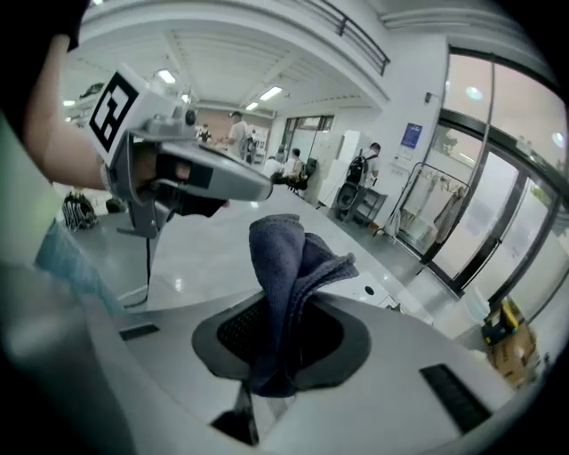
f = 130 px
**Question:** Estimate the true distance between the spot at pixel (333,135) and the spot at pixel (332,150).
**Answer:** 1.2 feet

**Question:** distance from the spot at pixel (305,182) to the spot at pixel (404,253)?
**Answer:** 8.5 feet

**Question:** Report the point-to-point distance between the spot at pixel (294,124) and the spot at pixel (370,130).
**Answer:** 11.4 feet

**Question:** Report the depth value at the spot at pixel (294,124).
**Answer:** 15.3 feet

